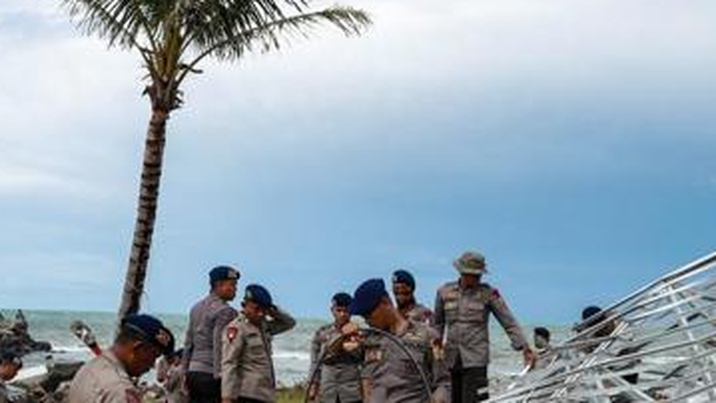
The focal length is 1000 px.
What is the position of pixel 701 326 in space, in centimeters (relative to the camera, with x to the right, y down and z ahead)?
(295, 108, 894)

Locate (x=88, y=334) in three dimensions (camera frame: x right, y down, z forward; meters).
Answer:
(-2.01, 0.99, 7.25)

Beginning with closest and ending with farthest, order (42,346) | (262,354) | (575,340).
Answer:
(262,354), (575,340), (42,346)

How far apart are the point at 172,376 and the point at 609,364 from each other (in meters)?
5.63

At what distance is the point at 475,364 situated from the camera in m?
10.8

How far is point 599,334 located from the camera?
11.2 meters

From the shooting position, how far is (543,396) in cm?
998

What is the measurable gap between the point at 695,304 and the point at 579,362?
136 cm

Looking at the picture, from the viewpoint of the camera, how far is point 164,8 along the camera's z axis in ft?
53.8

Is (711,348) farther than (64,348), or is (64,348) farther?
(64,348)

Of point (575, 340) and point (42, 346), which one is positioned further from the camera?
point (42, 346)

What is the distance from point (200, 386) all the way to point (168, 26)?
790 cm

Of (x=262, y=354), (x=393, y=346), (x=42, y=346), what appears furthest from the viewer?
(x=42, y=346)

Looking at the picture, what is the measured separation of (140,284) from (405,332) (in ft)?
31.1

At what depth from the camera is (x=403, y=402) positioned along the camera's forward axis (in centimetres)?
682

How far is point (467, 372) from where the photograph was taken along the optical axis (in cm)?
1090

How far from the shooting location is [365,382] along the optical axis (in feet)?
23.2

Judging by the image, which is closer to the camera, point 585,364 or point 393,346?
point 393,346

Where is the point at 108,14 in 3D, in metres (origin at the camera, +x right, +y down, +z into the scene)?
(-4.18, -3.13, 16.54)

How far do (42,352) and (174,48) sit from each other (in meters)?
39.1

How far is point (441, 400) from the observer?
6740 mm

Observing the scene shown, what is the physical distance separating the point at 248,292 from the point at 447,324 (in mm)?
2708

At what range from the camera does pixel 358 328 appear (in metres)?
6.56
